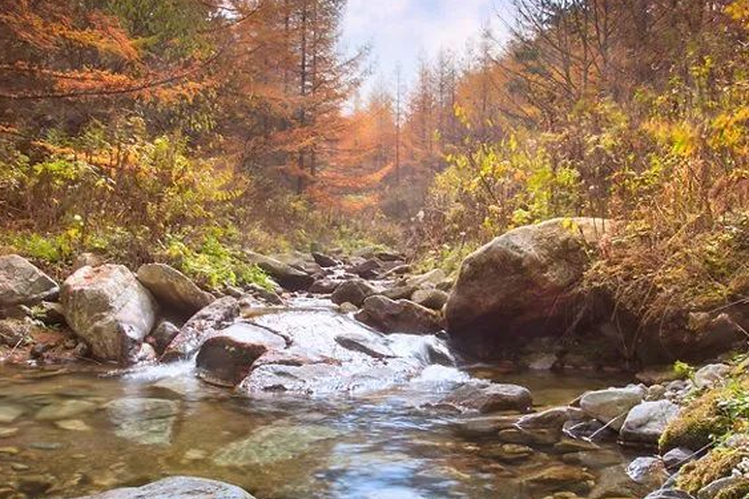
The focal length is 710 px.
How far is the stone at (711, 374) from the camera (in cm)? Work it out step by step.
Edge pixels: (693, 383), (730, 366)
Actual size ≈ 27.1 cm
Size in pixels = sqrt((730 - 693)^2 + (383 - 366)^2) = 41 px
Distance from the camera = focal length * actual size / size in pixels = 710 * 27.1 / 41 = 469.3 cm
